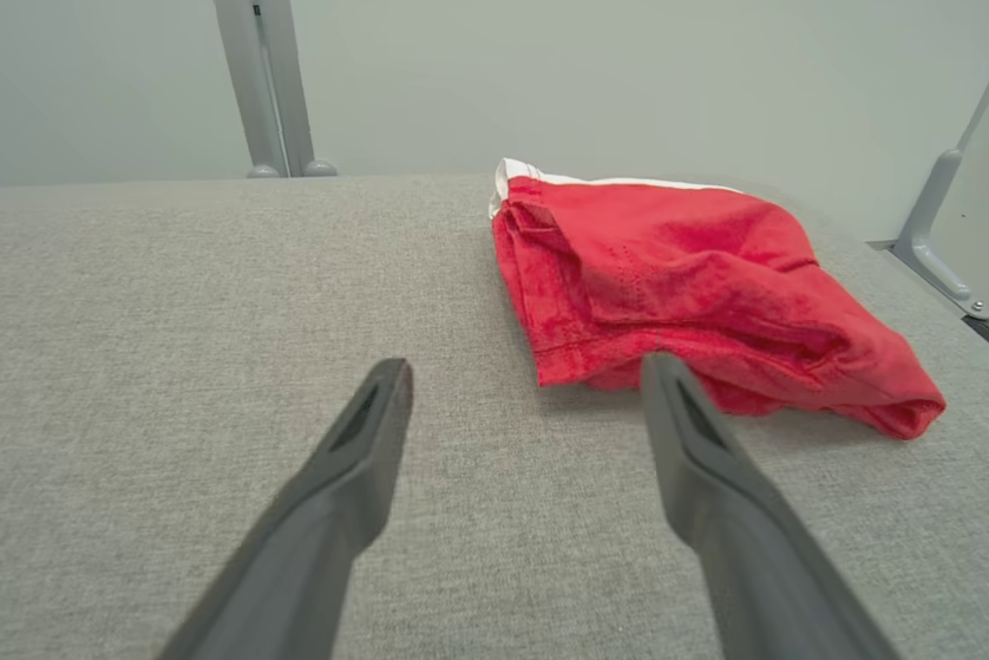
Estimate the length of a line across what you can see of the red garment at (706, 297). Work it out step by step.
Real size ≈ 13.7 cm
Opposite edges: (500, 267), (882, 324)
Size in pixels = √((882 − 500)² + (324 − 267)²) = 386 px
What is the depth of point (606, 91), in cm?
68.7
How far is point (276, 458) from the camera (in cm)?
18.7
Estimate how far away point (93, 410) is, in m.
0.196
